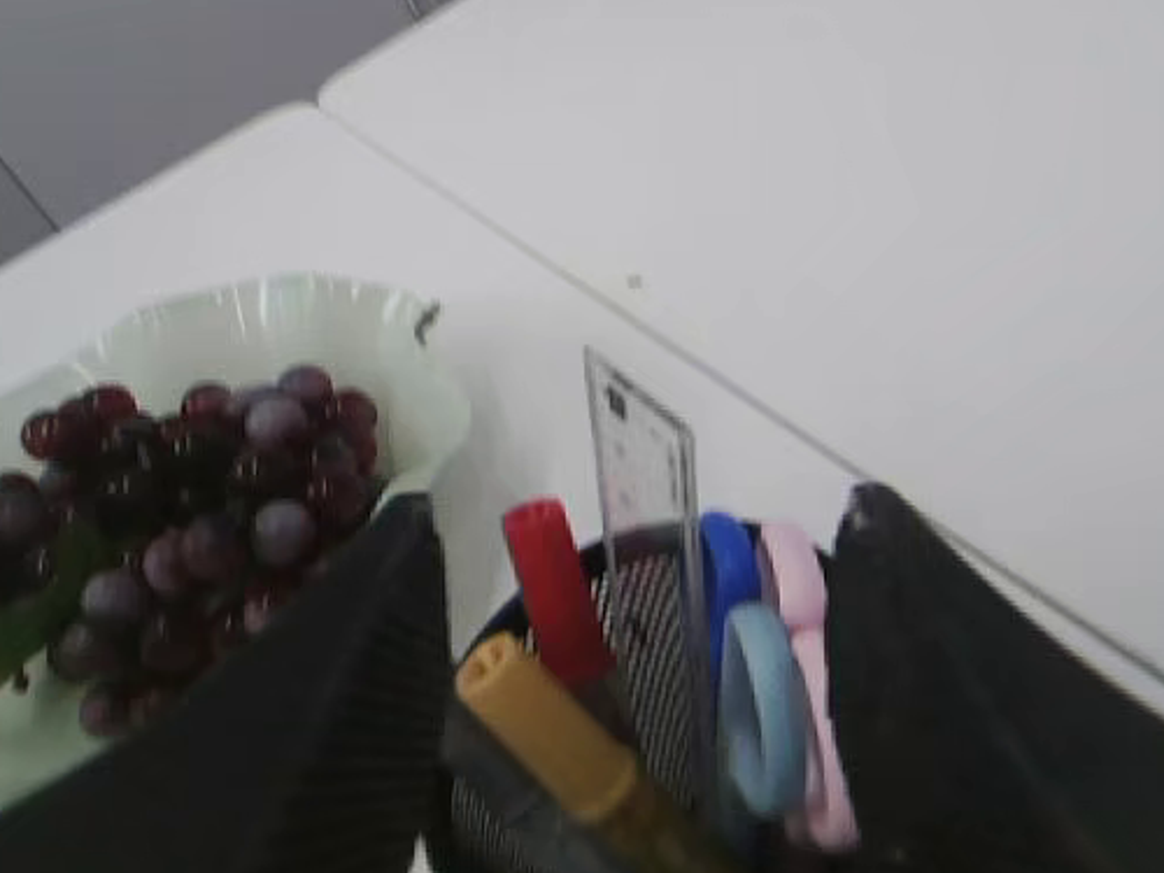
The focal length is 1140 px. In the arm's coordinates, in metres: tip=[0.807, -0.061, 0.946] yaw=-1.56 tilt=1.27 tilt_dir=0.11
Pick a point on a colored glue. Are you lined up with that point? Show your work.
Colored glue: at (767, 711)
Spot straight below the gripper: (753, 777)
Offset right in the picture ≈ 0.004 m
Offset up in the picture ≈ 0.006 m
Picture right, in the arm's axes = (cos(yaw), sin(yaw)) = (cos(-1.56), sin(-1.56)) = (0.011, -1.000)
Picture up, in the arm's axes = (-sin(yaw), cos(yaw)) = (1.000, 0.011)
Move = offset right × picture right + offset up × picture up = 0.004 × (0.011, -1.000) + 0.006 × (1.000, 0.011) = (0.006, -0.004) m
Goal = tip + move = (0.807, -0.061) + (0.006, -0.004) = (0.813, -0.065) m
Length of the move = √(0.006² + (-0.004)²) = 0.007 m
Lined up (within 0.02 m)? 0.007 < 0.02, so yes
